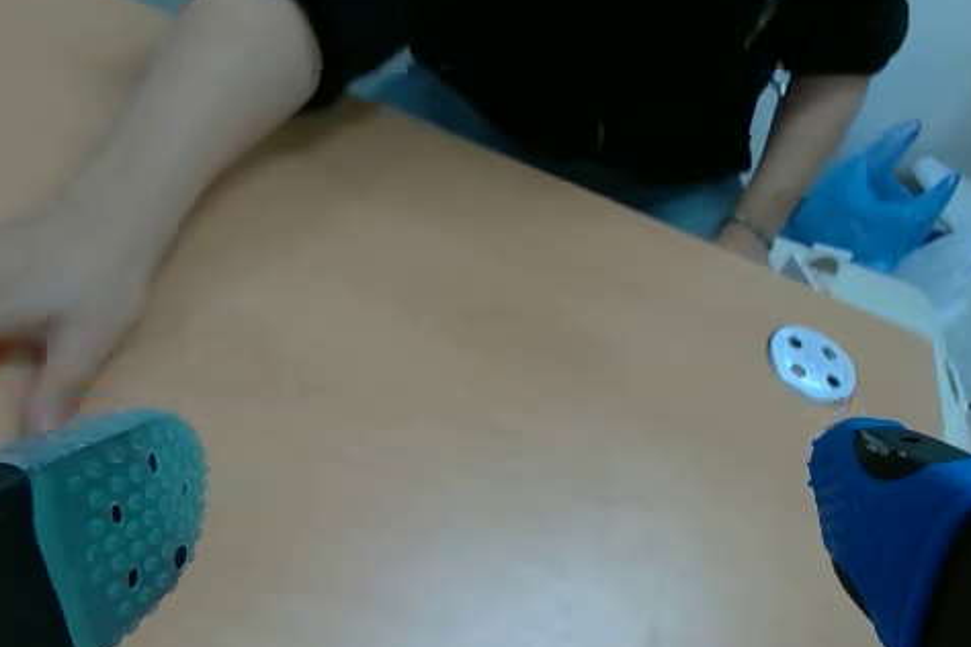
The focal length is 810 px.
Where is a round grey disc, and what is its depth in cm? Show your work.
Location: (810, 363)
Edges: (773, 338), (853, 391)
Apparent size = √((853 − 773)² + (391 − 338)²) = 96 px
Actual size ≈ 7.3 cm
Depth = focal length × actual size ÷ apparent size = 810 × 7.3 ÷ 96 = 61.6 cm
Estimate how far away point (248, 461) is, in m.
0.41
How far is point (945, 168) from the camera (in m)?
1.94
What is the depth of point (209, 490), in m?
0.40
